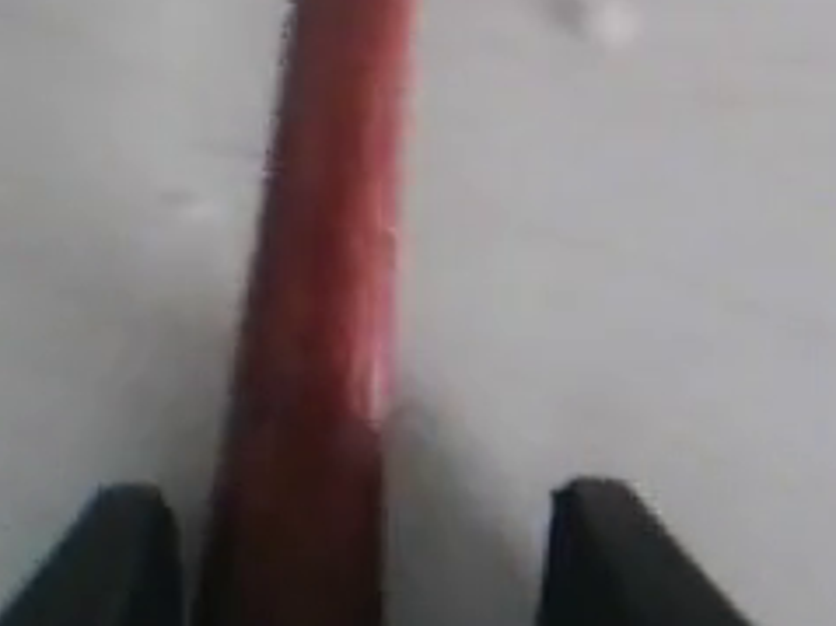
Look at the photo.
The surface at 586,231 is zero millimetres above the table.
